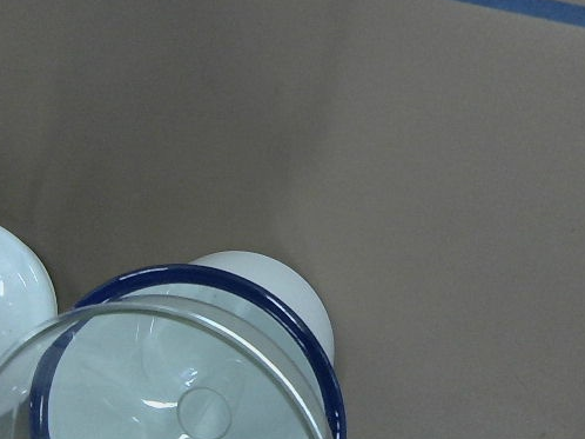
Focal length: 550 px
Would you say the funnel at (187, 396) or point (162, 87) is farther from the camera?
point (162, 87)
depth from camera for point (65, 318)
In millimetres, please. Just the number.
196
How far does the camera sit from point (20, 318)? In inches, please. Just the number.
11.1
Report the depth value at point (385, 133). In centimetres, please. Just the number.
27.2
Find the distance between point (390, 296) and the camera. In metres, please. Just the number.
0.277
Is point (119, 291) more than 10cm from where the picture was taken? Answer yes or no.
Yes.
